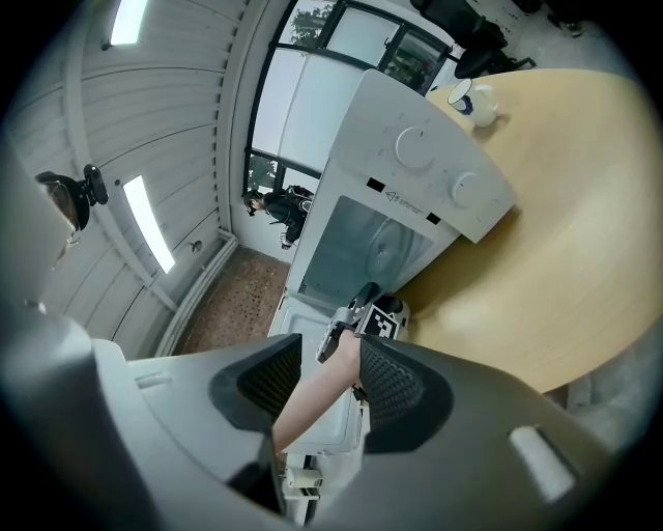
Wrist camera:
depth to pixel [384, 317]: 20.9 centimeters.
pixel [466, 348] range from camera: 15.5 centimeters.
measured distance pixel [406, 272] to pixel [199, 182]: 311.6 centimeters.
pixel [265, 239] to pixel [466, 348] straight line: 371.1 centimeters.
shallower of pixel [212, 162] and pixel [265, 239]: Pixel [212, 162].
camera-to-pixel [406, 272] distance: 28.8 centimeters.
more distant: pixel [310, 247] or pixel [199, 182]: Pixel [199, 182].
